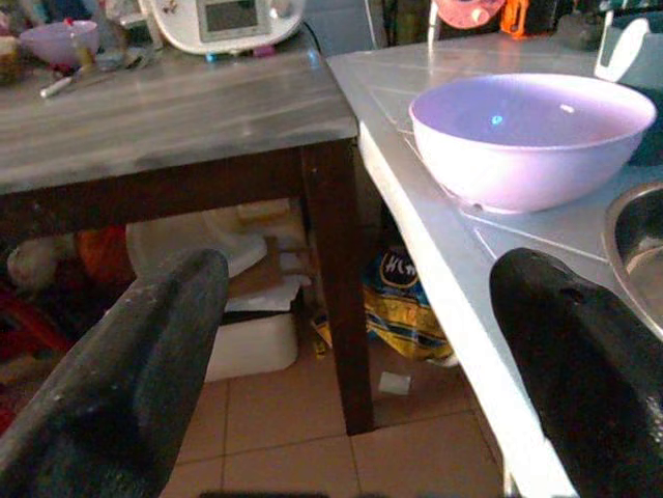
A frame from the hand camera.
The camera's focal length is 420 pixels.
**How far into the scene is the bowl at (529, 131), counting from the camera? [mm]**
Its depth is about 306 mm.

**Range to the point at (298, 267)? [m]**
That's 0.968 m.

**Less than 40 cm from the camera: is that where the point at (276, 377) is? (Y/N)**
N

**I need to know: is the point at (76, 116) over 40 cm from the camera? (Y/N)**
Y

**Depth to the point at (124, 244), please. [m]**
Estimated at 1.063 m.

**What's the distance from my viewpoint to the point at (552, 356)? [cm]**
Maybe 7.5 cm.

